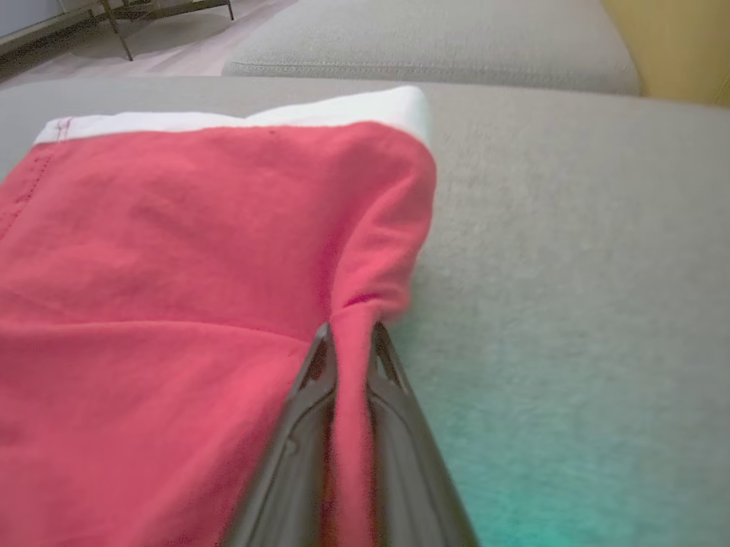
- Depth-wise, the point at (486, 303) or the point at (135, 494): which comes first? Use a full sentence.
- Of the point at (135, 494) and the point at (486, 303), the one nearer the lens is the point at (135, 494).
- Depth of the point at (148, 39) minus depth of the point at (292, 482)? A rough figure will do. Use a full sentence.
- With the point at (292, 482) set to zero depth, the point at (148, 39) sits at 1978 mm.
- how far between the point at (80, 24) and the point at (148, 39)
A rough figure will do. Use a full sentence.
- The direct distance between the point at (80, 24) and the point at (148, 39) works out to 480 mm.
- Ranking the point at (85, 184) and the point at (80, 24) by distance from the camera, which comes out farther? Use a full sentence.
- Out of the point at (85, 184) and the point at (80, 24), the one further from the camera is the point at (80, 24).
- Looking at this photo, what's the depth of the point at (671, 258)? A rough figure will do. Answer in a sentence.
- The distance between the camera and the point at (671, 258) comes out to 147 mm.
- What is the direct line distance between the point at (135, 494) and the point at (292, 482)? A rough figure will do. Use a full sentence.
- The direct distance between the point at (135, 494) and the point at (292, 482) works out to 50 mm.
